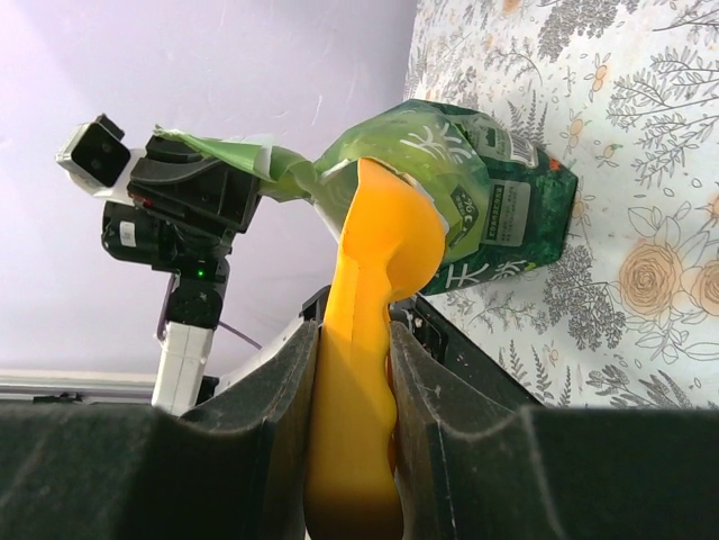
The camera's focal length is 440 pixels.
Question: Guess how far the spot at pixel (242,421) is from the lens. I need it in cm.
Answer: Approximately 7.0 centimetres

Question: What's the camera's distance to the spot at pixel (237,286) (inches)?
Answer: Approximately 33.9 inches

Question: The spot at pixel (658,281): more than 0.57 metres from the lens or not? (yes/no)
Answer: No

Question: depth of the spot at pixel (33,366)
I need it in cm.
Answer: Approximately 82.3 centimetres

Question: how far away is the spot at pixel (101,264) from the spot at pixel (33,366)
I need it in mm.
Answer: Approximately 236 millimetres

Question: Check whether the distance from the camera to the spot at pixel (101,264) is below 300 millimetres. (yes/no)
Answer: No

